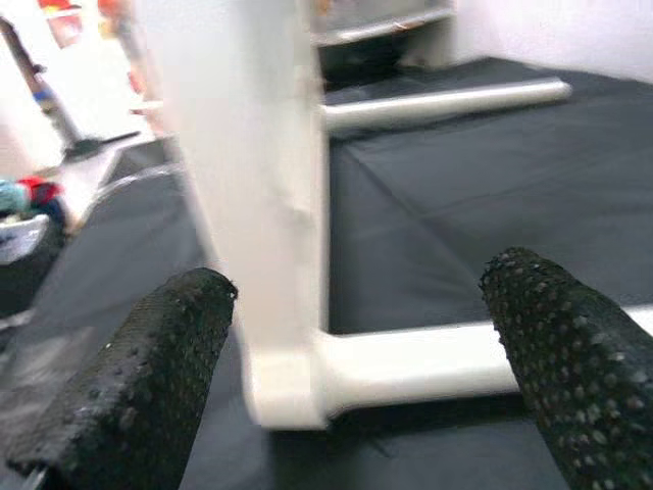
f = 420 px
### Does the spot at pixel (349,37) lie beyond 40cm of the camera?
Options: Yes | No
Yes

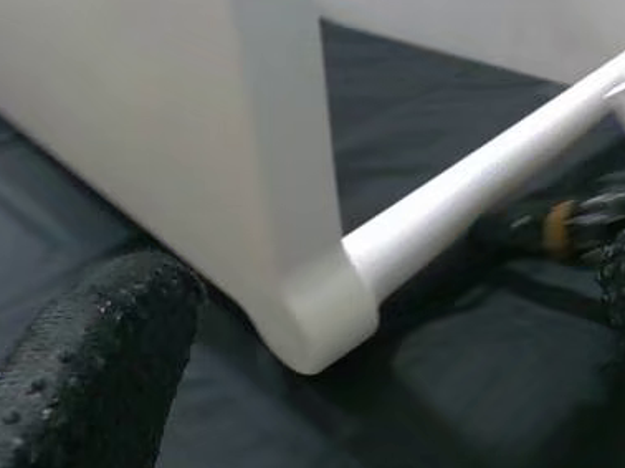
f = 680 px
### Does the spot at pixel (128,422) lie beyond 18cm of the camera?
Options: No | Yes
No

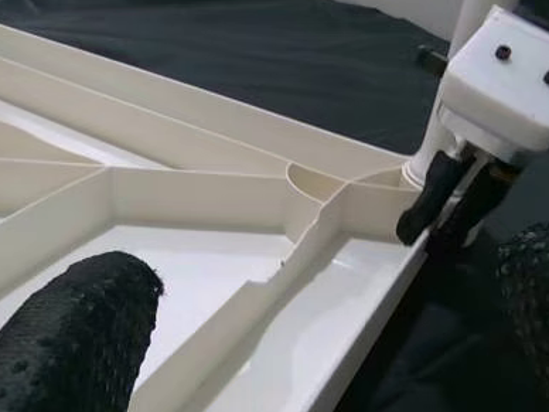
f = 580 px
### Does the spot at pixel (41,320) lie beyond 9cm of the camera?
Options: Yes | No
No

